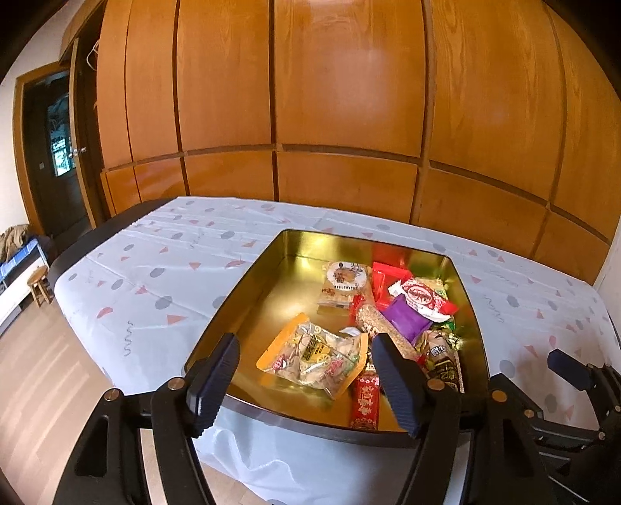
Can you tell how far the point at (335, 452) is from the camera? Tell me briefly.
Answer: From where the picture was taken, the point at (335, 452) is about 6.7 in away.
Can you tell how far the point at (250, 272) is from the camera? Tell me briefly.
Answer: From where the picture was taken, the point at (250, 272) is about 11.7 in away.
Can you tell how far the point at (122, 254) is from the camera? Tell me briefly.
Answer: From where the picture was taken, the point at (122, 254) is about 17.8 in away.
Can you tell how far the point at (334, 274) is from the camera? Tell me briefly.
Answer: From where the picture was taken, the point at (334, 274) is about 13.1 in away.
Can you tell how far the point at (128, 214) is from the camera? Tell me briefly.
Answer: From where the picture was taken, the point at (128, 214) is about 26.9 in away.
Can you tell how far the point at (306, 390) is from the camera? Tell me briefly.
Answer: From where the picture was taken, the point at (306, 390) is about 8.7 in away.
